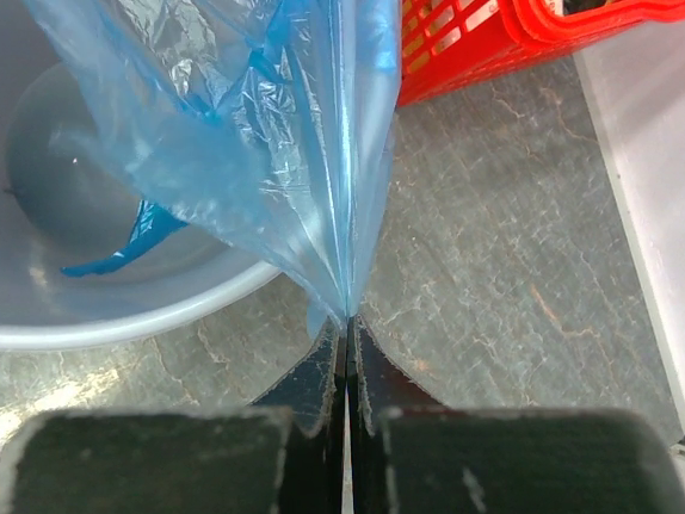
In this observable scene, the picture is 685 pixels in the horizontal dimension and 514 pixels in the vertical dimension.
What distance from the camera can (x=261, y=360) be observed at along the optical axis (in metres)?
0.44

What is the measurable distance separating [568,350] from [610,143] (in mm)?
271

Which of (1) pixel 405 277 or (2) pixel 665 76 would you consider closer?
(1) pixel 405 277

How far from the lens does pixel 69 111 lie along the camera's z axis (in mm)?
397

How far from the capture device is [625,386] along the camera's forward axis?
1.929 feet

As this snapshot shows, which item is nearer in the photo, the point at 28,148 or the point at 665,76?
the point at 28,148

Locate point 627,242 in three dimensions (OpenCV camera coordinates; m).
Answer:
(0.370, -0.018, 0.596)

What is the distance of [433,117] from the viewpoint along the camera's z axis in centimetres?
50.9

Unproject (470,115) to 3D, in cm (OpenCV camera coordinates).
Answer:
(14.4, -15.9, 52.5)

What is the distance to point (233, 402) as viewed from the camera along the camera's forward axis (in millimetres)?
431

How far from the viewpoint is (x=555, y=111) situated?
56.5cm

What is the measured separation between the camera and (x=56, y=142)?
39.4 centimetres

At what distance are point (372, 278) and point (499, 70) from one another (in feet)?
0.78

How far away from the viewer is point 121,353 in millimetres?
403

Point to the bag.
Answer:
[271,136]

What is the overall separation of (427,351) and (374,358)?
0.41 meters

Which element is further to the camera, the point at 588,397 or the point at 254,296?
the point at 588,397

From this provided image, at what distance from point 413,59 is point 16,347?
14.38 inches
